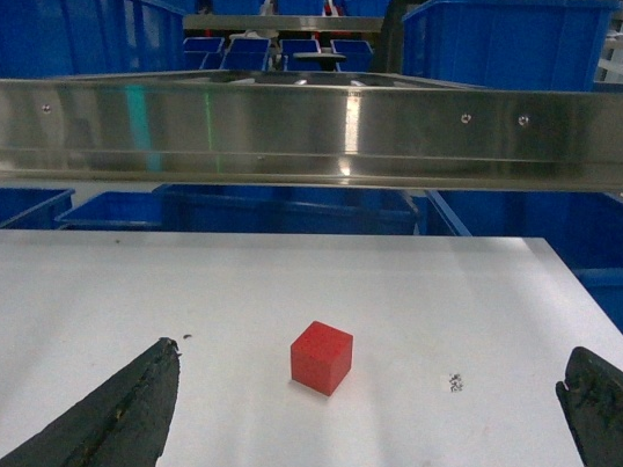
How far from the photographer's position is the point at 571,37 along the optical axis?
0.870 m

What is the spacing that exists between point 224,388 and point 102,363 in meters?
0.106

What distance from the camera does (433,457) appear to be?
0.292 metres

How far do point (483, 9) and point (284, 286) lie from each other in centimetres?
71.0

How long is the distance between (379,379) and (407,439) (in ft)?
0.186

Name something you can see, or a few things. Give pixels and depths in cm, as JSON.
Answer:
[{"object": "magnetic block", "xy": [322, 358], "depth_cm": 32.6}, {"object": "white tabletop", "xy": [240, 301], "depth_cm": 44.3}]

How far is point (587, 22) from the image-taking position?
85.7cm

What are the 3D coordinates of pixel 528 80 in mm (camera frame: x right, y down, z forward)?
(427, -301, 904)

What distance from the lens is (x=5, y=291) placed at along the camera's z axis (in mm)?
460

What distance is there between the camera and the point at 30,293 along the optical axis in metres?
0.456

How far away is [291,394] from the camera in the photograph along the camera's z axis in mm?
340

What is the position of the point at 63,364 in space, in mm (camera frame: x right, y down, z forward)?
(-198, 105, 372)

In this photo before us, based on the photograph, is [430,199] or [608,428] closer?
[608,428]

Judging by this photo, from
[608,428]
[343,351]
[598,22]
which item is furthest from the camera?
[598,22]

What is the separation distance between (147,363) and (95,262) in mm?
463

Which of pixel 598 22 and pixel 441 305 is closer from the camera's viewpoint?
pixel 441 305

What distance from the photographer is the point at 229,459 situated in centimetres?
29.3

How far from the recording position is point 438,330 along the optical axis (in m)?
0.406
